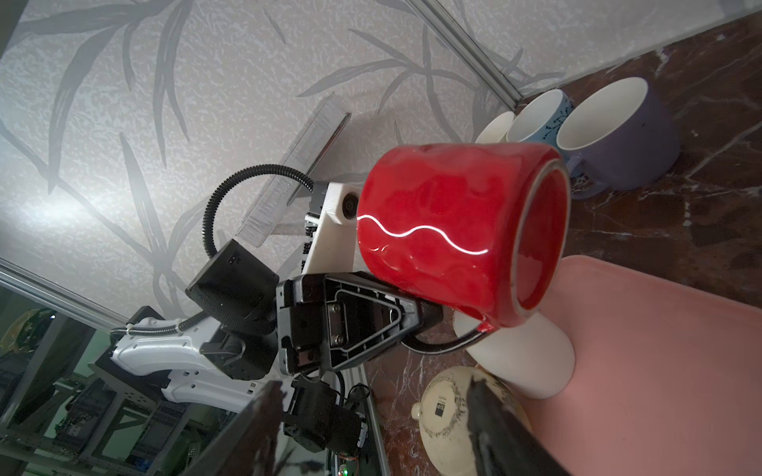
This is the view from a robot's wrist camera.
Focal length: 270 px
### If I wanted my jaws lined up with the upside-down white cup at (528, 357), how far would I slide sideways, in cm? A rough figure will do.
15 cm to the right

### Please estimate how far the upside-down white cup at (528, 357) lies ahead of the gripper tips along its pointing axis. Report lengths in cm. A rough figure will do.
~12 cm

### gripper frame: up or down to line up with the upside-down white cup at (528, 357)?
down

